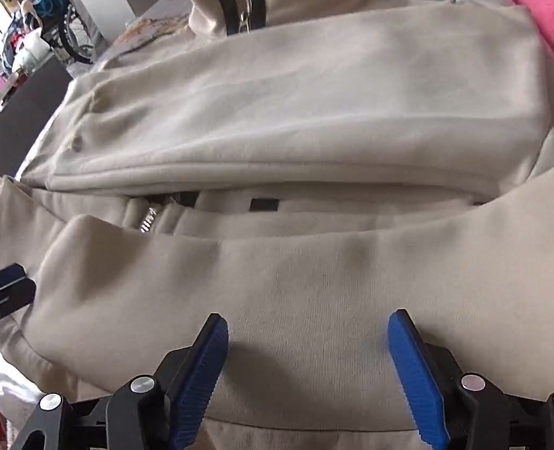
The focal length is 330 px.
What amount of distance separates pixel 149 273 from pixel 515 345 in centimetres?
16.3

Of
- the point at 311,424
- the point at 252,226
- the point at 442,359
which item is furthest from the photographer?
the point at 252,226

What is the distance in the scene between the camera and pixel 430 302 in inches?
4.42

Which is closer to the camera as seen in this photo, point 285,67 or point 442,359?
point 442,359

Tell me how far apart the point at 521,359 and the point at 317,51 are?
0.221m

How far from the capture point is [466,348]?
9.8 cm

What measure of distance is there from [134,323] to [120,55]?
1.197 feet

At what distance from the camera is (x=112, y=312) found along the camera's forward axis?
0.470ft

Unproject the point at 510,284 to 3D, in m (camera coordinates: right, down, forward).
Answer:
(0.088, 0.022, 0.100)

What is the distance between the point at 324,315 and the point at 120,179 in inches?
5.93

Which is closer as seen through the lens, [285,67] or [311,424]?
[311,424]

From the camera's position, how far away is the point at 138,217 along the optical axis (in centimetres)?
19.3

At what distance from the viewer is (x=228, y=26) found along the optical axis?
0.281 meters

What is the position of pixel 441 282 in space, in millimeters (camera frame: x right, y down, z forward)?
(63, 22, 114)

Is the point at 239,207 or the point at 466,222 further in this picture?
the point at 239,207

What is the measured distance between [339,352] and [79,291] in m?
0.136

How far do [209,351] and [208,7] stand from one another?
31.8 cm

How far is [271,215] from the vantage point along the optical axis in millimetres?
165

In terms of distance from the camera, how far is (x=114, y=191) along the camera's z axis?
200 mm

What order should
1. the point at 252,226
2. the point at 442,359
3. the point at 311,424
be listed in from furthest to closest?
the point at 252,226 → the point at 311,424 → the point at 442,359

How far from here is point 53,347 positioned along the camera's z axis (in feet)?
0.452

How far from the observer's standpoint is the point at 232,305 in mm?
137

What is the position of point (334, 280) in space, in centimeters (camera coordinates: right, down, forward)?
(2.3, 2.2, 13.0)
